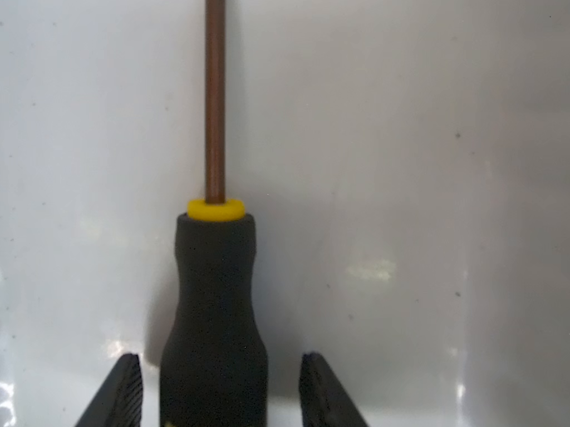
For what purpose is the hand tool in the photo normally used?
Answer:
Tightening or loosening screws
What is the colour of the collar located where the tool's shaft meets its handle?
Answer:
Yellow
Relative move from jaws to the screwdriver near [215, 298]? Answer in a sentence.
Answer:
I'd say 0.002 metres to the left, 0.023 metres up and 0.001 metres forward.
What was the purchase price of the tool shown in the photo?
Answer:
The purchase price of the tool cannot be determined from the photo.
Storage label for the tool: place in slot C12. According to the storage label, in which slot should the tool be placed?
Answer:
The tool should be placed in slot C12.
